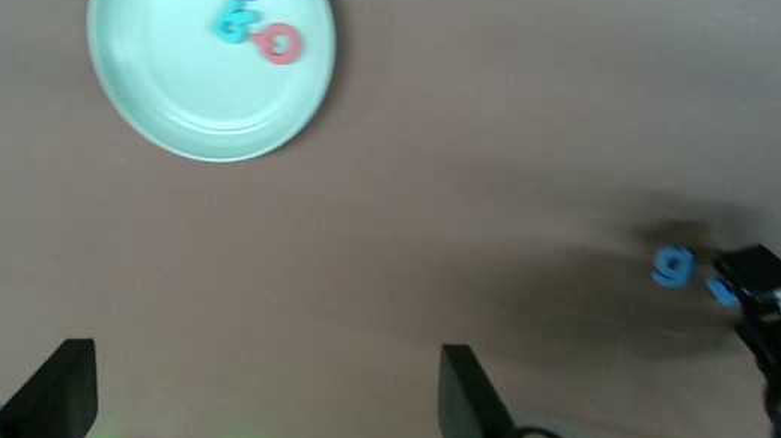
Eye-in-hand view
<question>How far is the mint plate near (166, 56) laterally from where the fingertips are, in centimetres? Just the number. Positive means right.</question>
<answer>-10.7</answer>
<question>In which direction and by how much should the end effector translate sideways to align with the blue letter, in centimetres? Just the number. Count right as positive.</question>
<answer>30.7</answer>
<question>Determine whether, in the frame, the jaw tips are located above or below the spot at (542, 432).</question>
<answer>above</answer>
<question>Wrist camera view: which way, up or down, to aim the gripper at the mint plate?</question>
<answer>up</answer>
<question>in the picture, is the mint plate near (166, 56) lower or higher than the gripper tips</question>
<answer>higher</answer>
